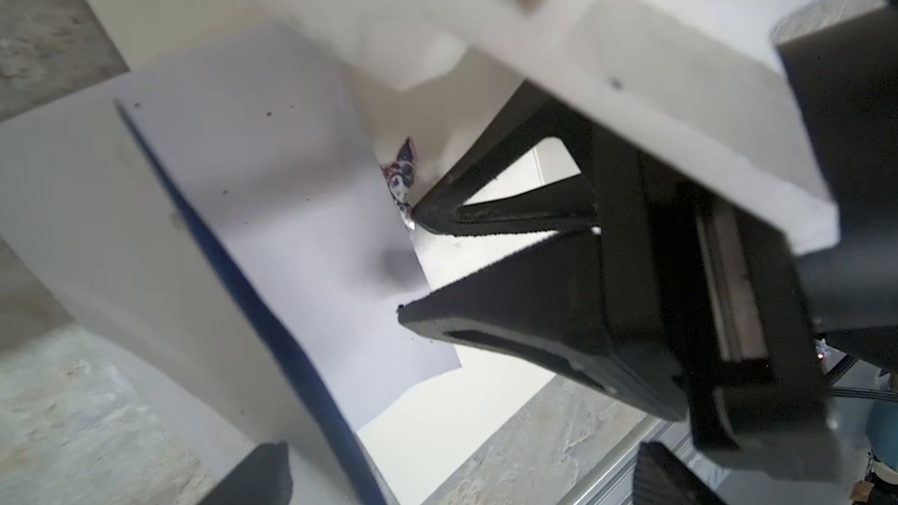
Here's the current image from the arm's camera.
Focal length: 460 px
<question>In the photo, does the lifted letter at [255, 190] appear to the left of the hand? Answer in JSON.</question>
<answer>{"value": true}</answer>
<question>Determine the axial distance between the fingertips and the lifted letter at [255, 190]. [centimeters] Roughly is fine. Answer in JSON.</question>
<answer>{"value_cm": 6}</answer>
